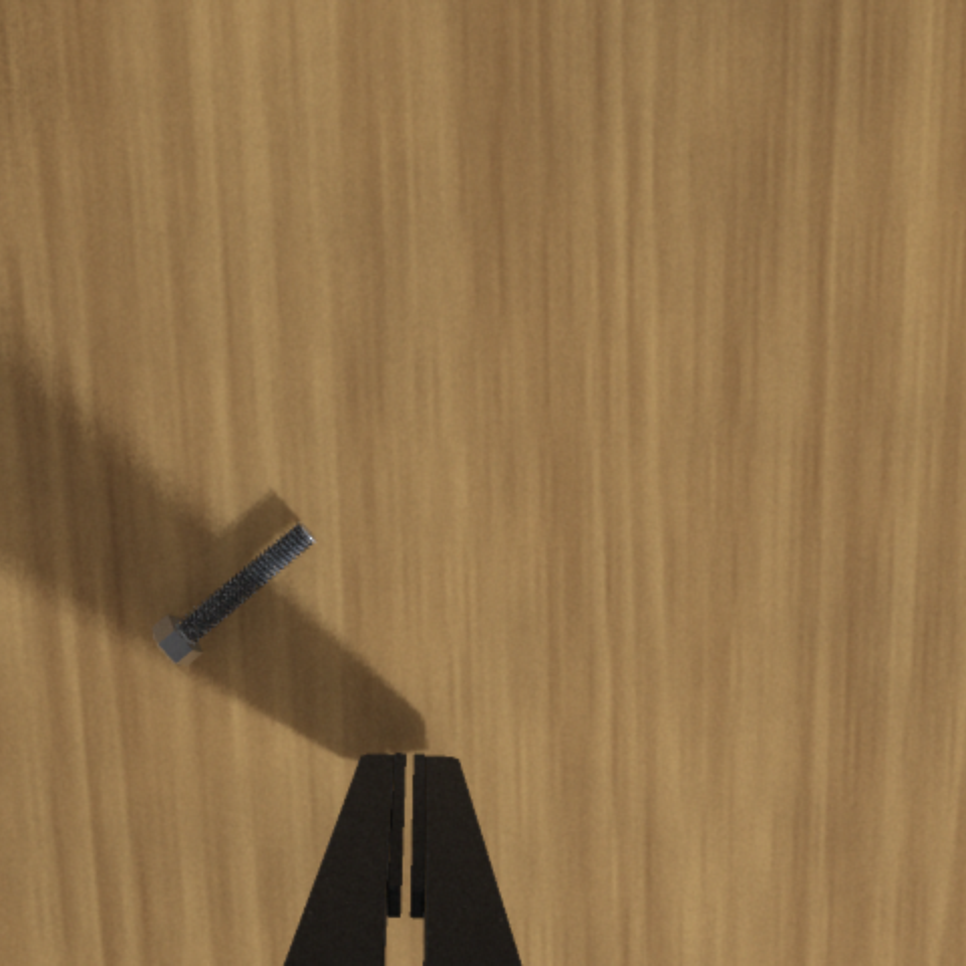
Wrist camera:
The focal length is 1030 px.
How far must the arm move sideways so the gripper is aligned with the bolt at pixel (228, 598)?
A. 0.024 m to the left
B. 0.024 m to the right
A
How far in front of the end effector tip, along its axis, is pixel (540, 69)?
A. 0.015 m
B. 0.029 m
A
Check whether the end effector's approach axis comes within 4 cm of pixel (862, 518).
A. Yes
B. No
B
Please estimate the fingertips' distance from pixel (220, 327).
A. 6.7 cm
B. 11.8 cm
A
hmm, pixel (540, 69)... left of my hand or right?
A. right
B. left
A
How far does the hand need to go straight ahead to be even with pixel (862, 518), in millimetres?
16 mm
